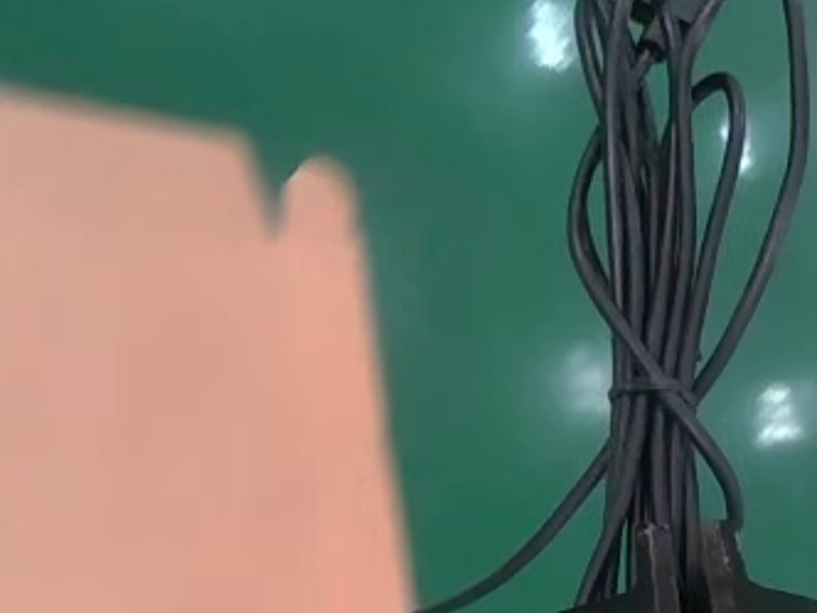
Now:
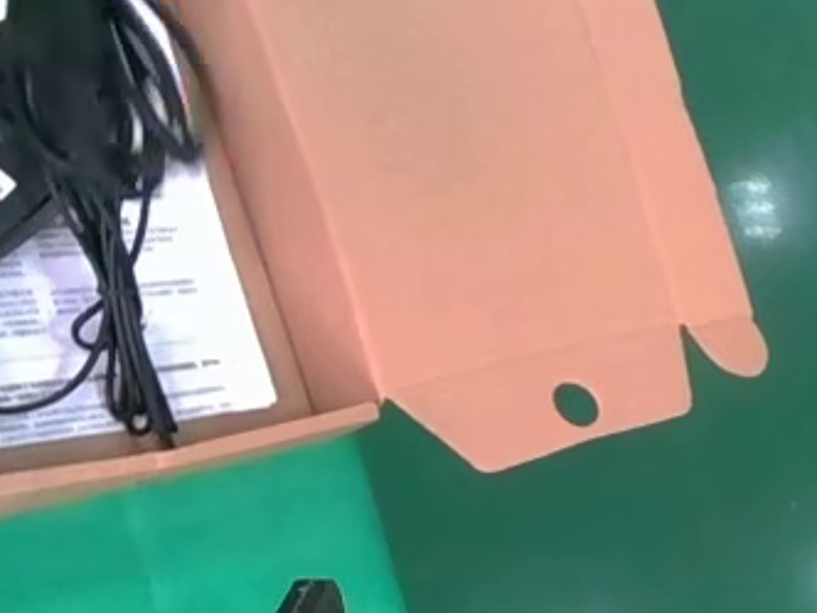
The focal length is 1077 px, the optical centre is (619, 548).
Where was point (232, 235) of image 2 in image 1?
out of view
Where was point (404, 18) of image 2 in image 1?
[100, 336]
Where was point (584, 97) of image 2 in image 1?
[290, 411]
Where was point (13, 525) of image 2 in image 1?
out of view
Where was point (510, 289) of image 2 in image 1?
[167, 600]
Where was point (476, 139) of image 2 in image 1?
[158, 452]
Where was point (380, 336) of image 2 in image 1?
out of view
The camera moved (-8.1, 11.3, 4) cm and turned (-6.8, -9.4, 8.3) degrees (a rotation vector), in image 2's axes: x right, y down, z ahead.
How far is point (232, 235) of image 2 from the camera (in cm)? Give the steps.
Match in image 1: out of view, so can't triangulate
Depth ≈ 46.7 cm
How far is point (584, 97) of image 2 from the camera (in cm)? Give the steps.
Match in image 1: (290, 411)
Lens distortion: small
Without the rotation = (290, 411) rotated by (6.8, 9.4, -8.3) degrees = (446, 322)
Disparity in y = 322 - 97 = 225 px
Pixels from centre = 322 - 548 = -226 px
Depth = (focal length · move down - pixels from centre · move ahead) / disparity = (1077 · 11.3 - (-226) · 4) / 225 = (12170.1 - (-904)) / 225 = 13074.1 / 225 = 58.1 cm
